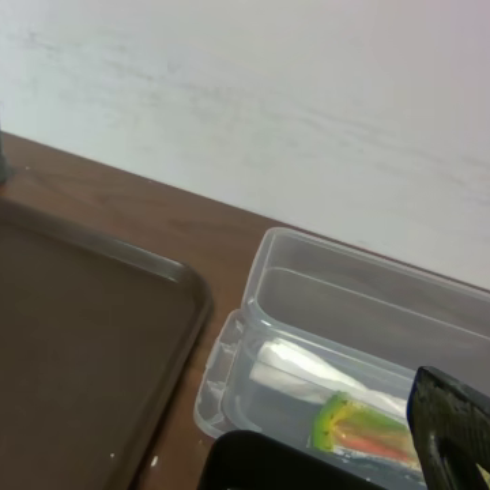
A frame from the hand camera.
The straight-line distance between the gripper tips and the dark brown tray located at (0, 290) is 309mm.
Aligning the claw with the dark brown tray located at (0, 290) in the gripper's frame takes 154mm left and 116mm down.
